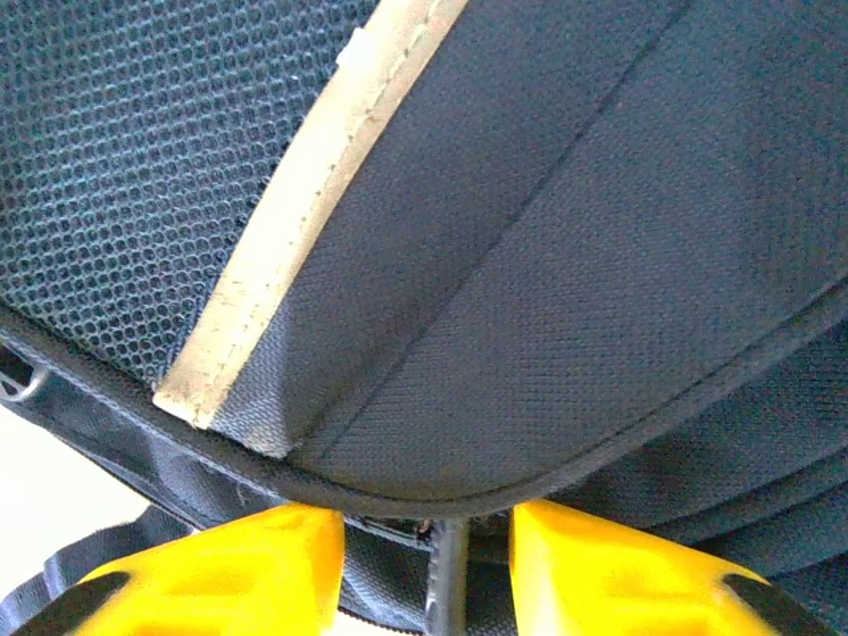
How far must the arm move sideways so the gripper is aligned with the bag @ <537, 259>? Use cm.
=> right 1.6
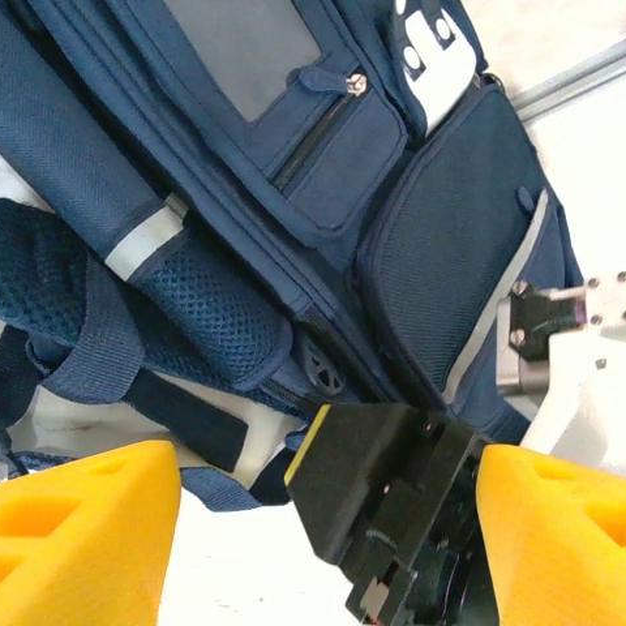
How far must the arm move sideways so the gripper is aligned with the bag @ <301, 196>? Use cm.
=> left 1.3
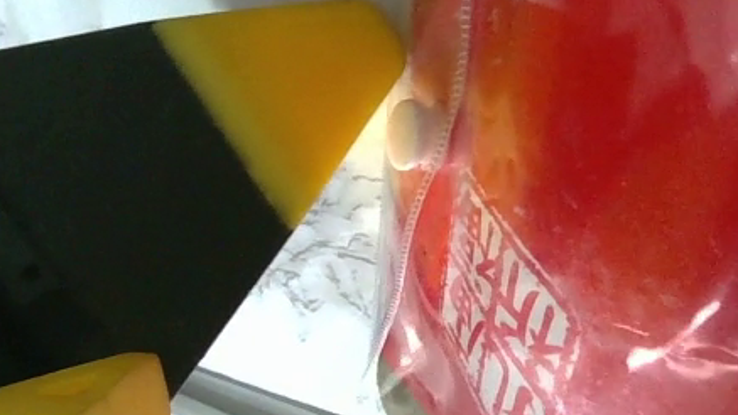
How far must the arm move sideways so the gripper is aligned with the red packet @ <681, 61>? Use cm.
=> right 2.8
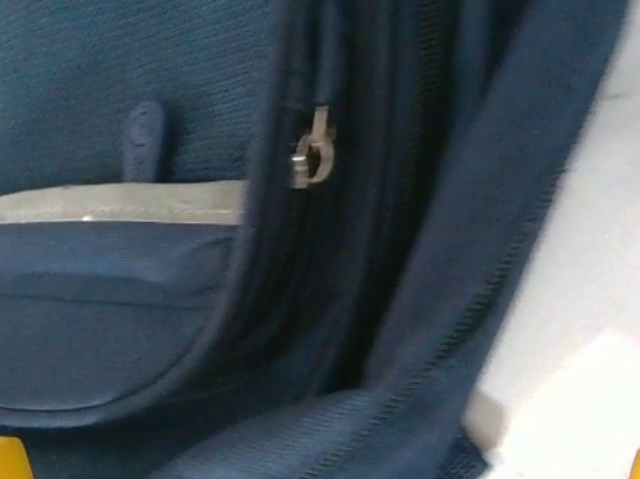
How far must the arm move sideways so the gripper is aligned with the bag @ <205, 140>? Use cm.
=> left 2.8
